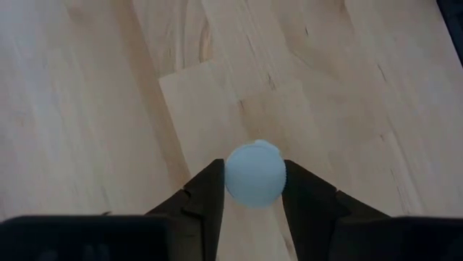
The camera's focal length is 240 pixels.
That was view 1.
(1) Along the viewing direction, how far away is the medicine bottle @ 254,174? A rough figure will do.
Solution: 9 centimetres
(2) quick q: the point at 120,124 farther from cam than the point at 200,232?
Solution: Yes
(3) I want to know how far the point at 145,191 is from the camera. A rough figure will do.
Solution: 17 centimetres
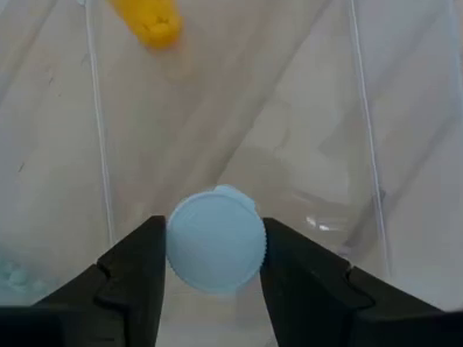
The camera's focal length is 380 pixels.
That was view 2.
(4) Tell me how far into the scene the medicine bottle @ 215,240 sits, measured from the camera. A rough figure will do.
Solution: 9 centimetres
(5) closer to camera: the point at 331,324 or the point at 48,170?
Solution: The point at 331,324
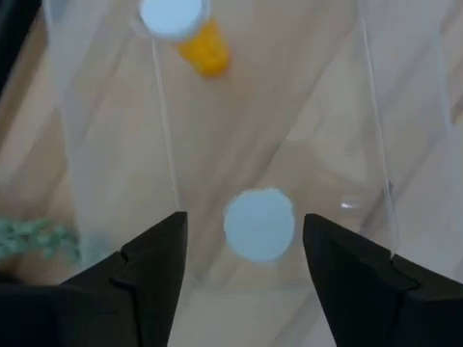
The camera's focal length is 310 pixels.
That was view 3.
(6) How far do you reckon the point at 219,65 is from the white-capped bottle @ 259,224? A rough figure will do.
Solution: 10 centimetres
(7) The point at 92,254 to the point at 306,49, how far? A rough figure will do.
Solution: 18 centimetres
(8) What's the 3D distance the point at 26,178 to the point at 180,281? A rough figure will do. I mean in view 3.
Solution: 17 centimetres
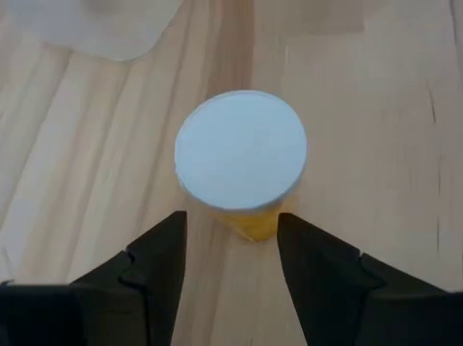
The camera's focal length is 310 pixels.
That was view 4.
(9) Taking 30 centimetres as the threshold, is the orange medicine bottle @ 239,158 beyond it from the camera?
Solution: No
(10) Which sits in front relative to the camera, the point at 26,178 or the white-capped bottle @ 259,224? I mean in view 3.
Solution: The white-capped bottle @ 259,224
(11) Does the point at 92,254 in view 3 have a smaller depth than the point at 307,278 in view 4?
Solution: No
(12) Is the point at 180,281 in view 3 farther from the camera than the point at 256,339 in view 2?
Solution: No
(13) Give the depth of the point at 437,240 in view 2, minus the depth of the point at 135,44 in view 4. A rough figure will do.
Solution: -6 centimetres
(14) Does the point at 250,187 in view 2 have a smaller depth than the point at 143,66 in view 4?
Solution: Yes
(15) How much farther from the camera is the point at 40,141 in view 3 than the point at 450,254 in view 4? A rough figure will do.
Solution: 6 centimetres
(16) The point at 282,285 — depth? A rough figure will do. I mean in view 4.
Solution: 15 centimetres
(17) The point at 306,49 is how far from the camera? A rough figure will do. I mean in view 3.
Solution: 17 centimetres
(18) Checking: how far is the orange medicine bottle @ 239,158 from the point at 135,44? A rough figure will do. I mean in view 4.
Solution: 17 centimetres
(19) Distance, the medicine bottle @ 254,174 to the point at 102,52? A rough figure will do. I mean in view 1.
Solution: 15 centimetres
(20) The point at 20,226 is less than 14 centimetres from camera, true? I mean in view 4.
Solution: No
